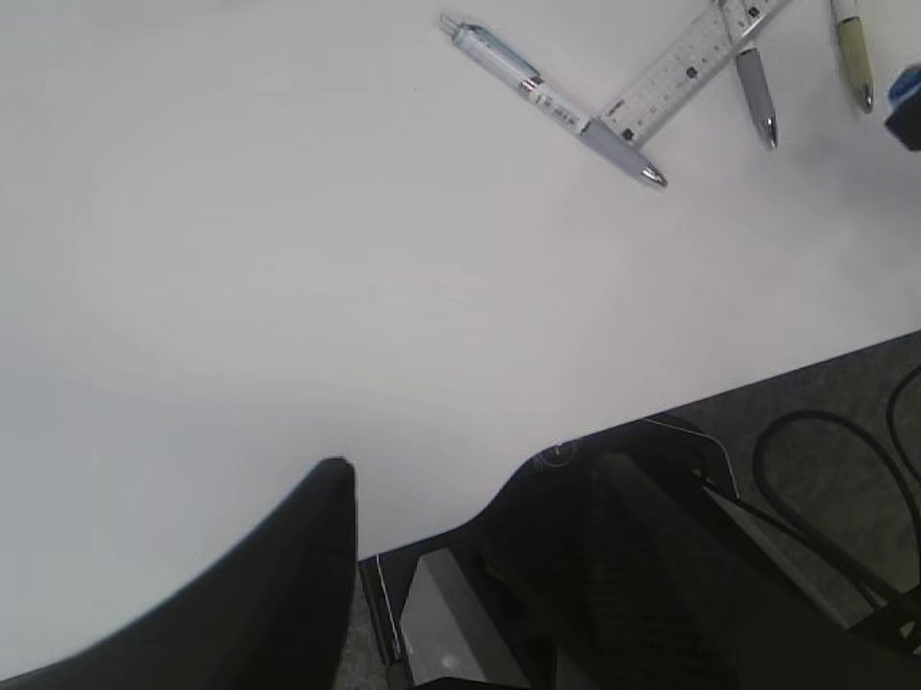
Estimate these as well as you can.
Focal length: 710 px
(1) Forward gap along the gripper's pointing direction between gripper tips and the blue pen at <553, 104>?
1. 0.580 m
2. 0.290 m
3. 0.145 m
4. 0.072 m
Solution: 2. 0.290 m
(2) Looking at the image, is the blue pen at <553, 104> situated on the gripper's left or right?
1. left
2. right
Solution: 2. right
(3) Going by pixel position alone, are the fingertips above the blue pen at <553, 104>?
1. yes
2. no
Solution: 2. no
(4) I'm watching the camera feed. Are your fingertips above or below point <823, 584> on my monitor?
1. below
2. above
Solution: 2. above
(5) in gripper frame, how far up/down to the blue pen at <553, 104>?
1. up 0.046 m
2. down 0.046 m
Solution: 1. up 0.046 m
